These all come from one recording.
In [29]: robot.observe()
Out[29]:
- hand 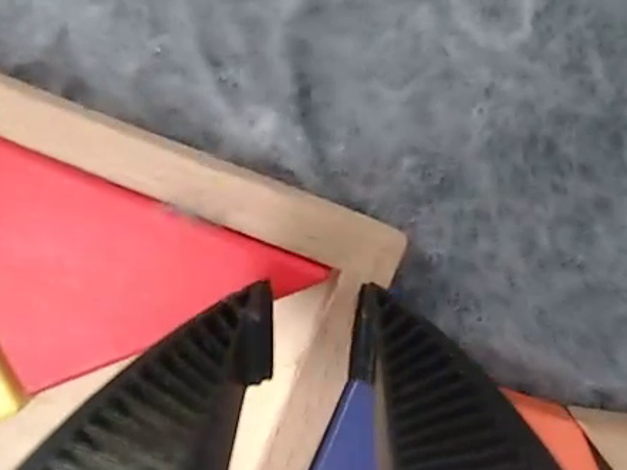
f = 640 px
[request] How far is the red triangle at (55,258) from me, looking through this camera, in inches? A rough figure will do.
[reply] 5 inches
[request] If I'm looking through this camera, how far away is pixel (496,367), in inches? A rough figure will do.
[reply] 6 inches
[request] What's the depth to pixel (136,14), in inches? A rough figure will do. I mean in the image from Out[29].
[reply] 5 inches
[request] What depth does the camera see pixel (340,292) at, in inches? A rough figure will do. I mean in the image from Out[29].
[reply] 5 inches
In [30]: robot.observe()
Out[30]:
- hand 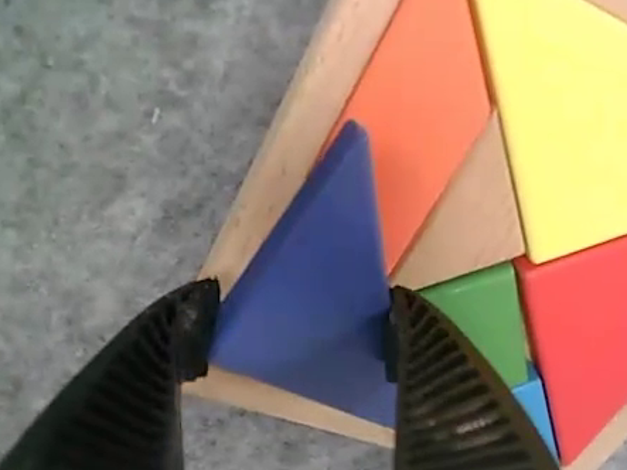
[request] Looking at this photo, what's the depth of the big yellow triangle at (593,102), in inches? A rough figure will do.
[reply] 5 inches
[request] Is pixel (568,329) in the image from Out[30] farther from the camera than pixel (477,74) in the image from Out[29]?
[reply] yes
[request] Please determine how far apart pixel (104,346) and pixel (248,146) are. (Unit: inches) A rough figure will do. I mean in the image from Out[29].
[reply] 2 inches
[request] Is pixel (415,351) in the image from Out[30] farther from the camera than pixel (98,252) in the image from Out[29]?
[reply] no
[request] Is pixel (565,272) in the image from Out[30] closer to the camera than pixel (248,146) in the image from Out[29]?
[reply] no
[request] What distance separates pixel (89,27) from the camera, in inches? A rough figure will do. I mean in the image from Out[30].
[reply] 4 inches
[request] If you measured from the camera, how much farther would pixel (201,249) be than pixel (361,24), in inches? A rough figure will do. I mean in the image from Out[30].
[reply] 1 inch
